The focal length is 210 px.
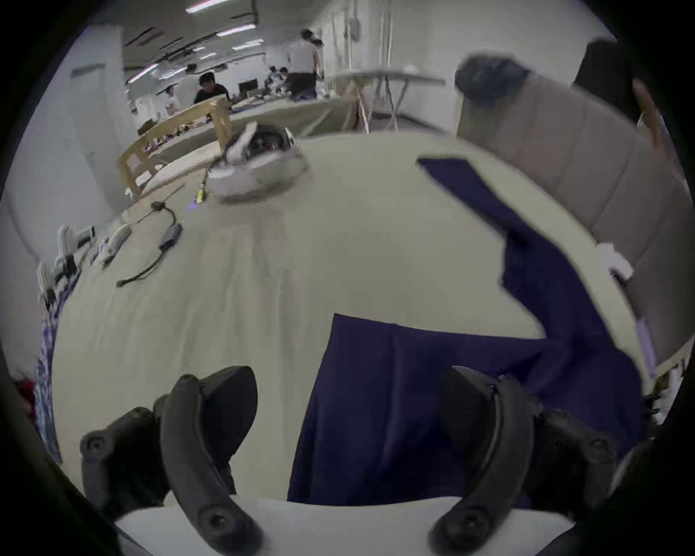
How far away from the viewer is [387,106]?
2446 millimetres

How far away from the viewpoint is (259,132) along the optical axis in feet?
1.21

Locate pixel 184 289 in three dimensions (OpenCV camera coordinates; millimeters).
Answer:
(-218, 14, 220)

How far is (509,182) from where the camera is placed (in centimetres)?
39.0

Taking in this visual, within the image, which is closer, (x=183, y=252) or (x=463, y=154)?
(x=183, y=252)

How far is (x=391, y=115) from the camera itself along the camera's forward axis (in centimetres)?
101.2

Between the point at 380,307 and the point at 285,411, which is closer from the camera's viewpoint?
the point at 285,411

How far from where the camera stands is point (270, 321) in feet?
0.63

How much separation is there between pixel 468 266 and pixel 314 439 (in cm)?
24.5

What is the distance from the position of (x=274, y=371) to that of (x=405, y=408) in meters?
0.12

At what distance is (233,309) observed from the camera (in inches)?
7.96

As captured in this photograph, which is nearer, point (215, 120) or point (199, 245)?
point (199, 245)

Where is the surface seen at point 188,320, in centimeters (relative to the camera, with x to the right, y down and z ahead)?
(-18.8, 4.9, 19.4)

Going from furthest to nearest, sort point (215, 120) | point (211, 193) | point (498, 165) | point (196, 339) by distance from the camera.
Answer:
point (215, 120)
point (498, 165)
point (211, 193)
point (196, 339)

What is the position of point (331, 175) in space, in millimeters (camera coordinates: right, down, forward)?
(-32, -204, 372)

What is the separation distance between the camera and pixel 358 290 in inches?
8.34

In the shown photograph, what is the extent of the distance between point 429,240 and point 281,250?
0.19m

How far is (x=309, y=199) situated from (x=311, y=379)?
0.27 m

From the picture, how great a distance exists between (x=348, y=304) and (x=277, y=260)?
0.348 ft

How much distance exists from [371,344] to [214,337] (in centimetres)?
16.1

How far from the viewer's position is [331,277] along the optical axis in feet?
0.73

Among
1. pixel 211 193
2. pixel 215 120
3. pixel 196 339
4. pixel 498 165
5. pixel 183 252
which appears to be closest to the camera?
pixel 196 339

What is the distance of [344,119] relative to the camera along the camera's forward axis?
1.36 metres
